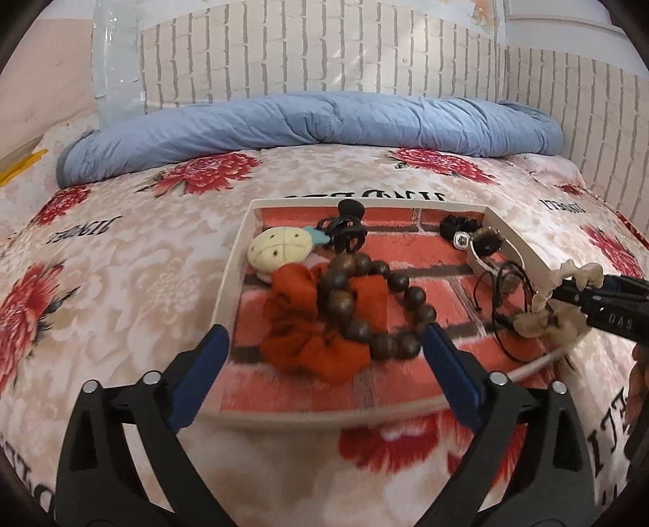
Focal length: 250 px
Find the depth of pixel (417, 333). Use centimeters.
About 16.1 centimeters.
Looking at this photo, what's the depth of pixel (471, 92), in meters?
About 0.921 meters.
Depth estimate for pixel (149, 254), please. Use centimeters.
About 25.0 centimeters.
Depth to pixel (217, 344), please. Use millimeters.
About 97 millimeters.
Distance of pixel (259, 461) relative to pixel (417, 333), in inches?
About 5.2 inches.
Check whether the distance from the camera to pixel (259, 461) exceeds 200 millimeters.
No.
